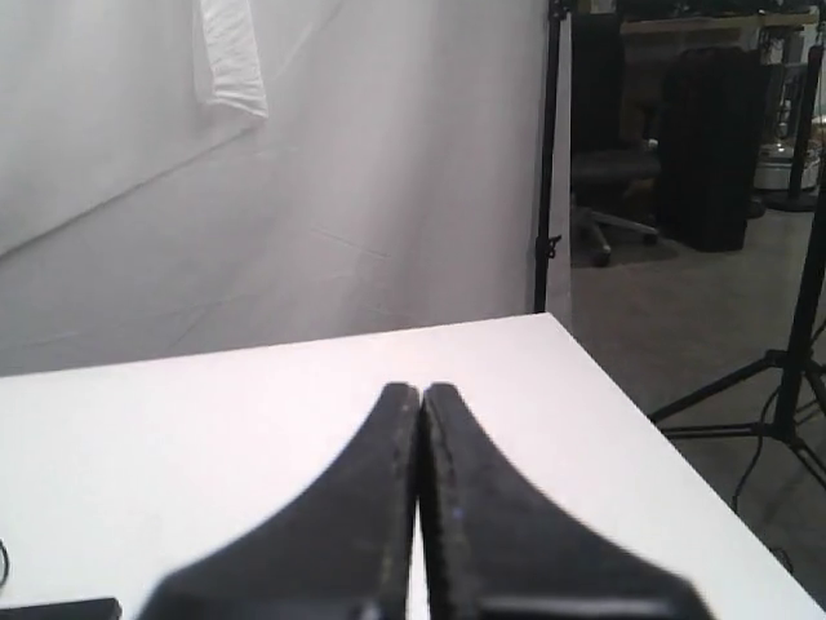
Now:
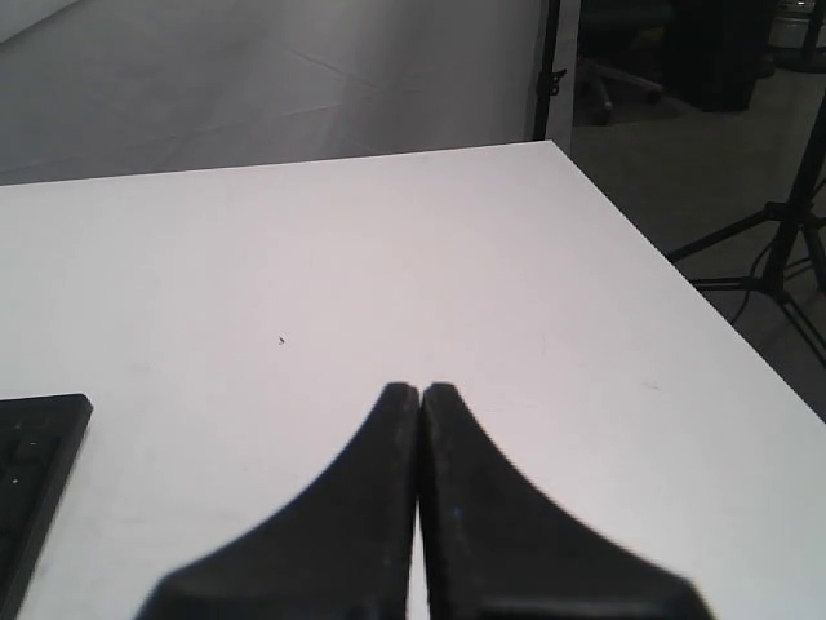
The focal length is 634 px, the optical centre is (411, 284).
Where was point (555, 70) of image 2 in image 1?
[551, 236]
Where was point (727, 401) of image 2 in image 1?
[726, 597]
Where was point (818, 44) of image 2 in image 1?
[803, 185]
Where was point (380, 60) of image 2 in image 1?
[388, 232]
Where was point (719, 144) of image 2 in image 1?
[718, 283]
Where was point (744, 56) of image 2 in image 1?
[732, 200]
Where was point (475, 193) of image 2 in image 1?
[479, 371]
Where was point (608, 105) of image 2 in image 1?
[606, 248]
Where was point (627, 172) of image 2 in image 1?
[631, 313]
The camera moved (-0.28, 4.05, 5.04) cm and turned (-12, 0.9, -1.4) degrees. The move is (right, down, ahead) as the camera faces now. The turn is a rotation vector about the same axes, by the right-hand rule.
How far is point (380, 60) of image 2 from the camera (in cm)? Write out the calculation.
Match in image 1: (388, 232)
Lens distortion: small
With the camera's turn undone = (388, 232) rotated by (12, -0.9, 1.4) degrees = (380, 93)
Disparity in y = 93 - 60 = 33 px
Pixels from centre = 93 - 284 = -191 px
Depth = (focal length * move down - pixels from centre * move ahead) / disparity = (634 * 4.05 - (-191) * 5.04) / 33 = (2567.7 - (-962.64)) / 33 = 3530.34 / 33 = 107.0 cm
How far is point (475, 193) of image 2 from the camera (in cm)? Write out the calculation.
Match in image 1: (479, 371)
Lens distortion: small
With the camera's turn undone = (479, 371) rotated by (12, -0.9, 1.4) degrees = (468, 239)
Disparity in y = 239 - 193 = 46 px
Pixels from centre = 239 - 284 = -45 px
Depth = (focal length * move down - pixels from centre * move ahead) / disparity = (634 * 4.05 - (-45) * 5.04) / 46 = (2567.7 - (-226.8)) / 46 = 2794.5 / 46 = 60.8 cm
